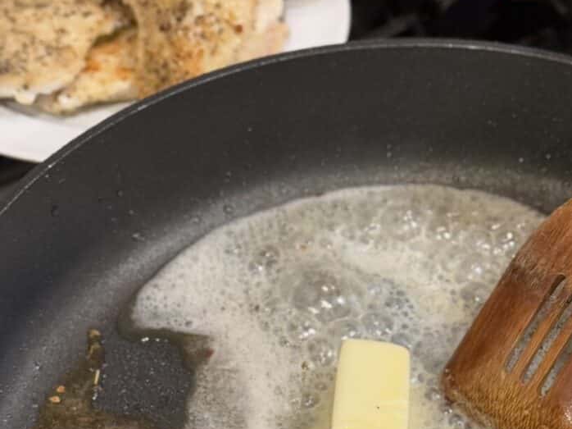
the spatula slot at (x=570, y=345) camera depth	55.1 centimetres.
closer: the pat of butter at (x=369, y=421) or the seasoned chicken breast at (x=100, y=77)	The pat of butter.
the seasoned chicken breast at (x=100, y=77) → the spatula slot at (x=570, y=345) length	27.3 centimetres.
